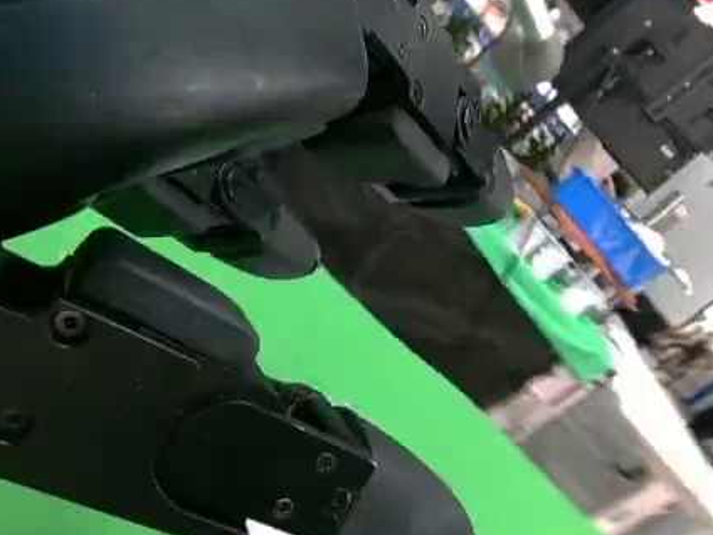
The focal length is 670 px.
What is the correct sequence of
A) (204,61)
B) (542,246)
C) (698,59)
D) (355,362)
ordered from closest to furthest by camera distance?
(204,61) < (355,362) < (542,246) < (698,59)

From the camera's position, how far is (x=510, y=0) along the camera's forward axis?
5.230 feet

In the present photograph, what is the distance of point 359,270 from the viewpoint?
3.617ft

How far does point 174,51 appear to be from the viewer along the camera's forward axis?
0.07 m

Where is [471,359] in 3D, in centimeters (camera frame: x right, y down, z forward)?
(20.1, 16.1, 114.7)

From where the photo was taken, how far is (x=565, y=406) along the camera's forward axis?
116.8 cm

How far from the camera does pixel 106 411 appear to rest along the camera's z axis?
0.08 meters

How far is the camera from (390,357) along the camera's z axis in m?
0.59

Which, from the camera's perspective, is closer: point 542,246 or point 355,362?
point 355,362

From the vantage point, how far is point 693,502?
1235 millimetres

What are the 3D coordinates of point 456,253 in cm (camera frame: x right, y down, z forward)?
(16.4, -2.3, 108.4)

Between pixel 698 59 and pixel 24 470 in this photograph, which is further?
pixel 698 59

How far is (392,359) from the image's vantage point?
596mm

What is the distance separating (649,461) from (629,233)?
439mm

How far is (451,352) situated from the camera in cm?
114.6

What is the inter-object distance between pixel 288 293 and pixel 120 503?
430mm

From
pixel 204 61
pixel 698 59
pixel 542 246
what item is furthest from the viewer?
pixel 698 59

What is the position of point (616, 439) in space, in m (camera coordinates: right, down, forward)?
(1.683, 1.122, 4.195)

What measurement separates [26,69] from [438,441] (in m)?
0.53

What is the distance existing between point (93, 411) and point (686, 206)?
5.970 ft

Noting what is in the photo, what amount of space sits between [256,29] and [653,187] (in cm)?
257.4

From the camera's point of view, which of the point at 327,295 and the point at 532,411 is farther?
the point at 532,411

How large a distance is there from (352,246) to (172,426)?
1006 mm
